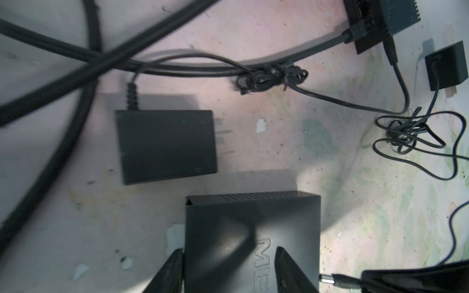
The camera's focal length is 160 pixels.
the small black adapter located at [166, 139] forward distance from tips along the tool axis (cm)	2.1
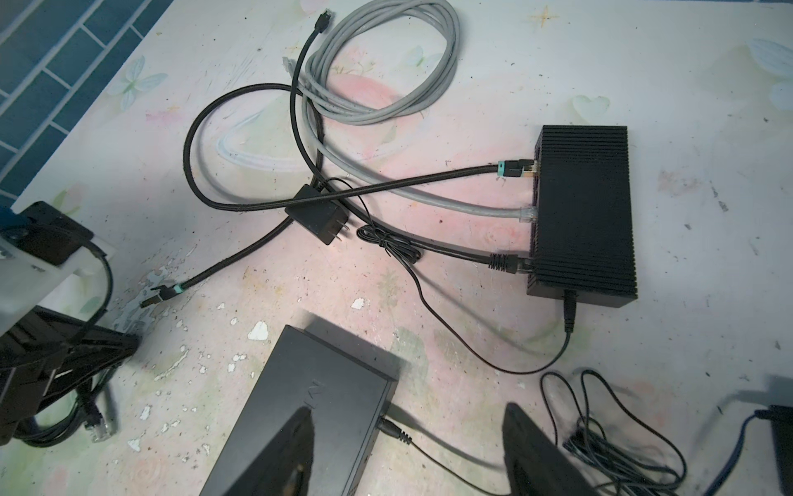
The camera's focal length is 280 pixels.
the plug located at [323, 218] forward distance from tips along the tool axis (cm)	18.9
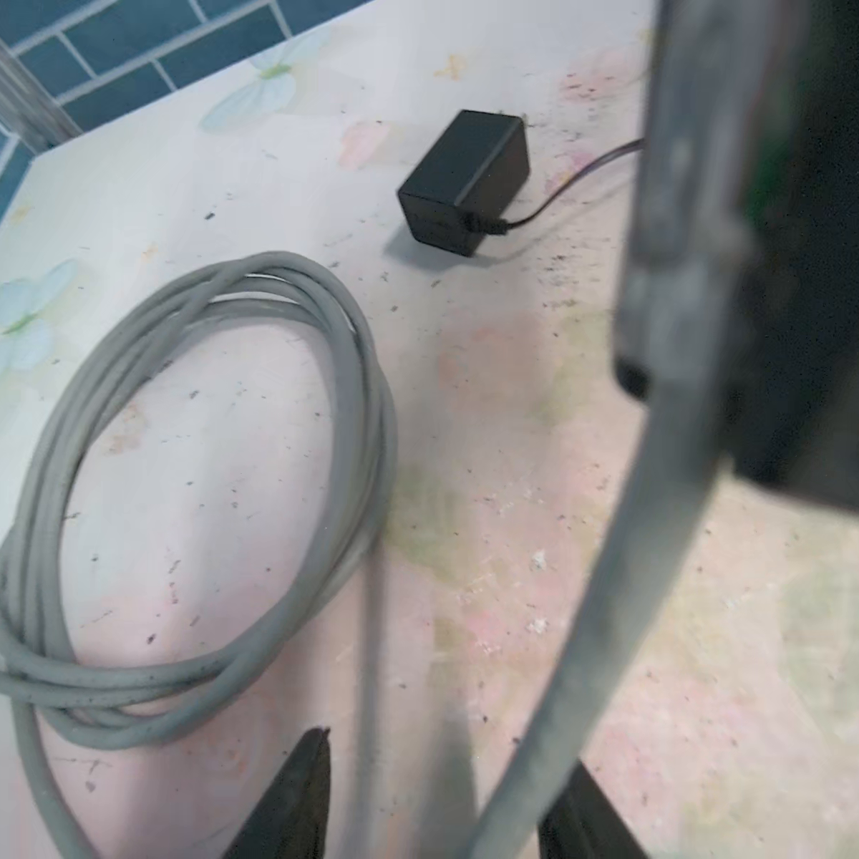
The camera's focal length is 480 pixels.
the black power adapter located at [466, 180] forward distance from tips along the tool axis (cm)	16.0
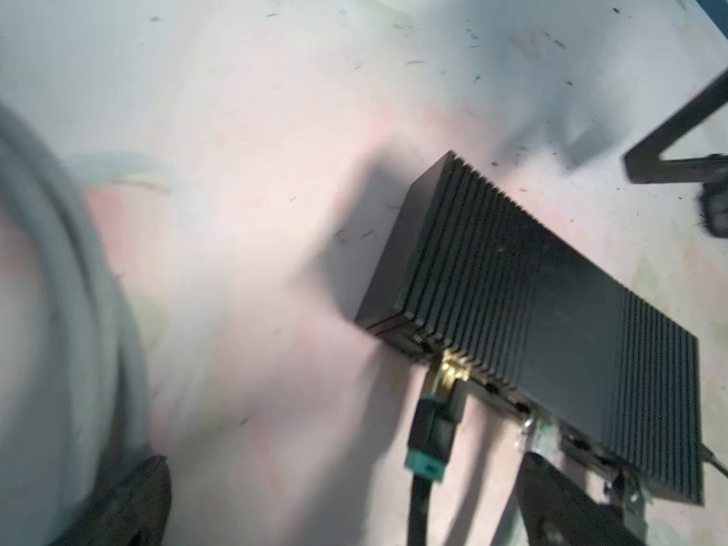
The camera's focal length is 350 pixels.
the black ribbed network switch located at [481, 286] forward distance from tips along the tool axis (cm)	4.7
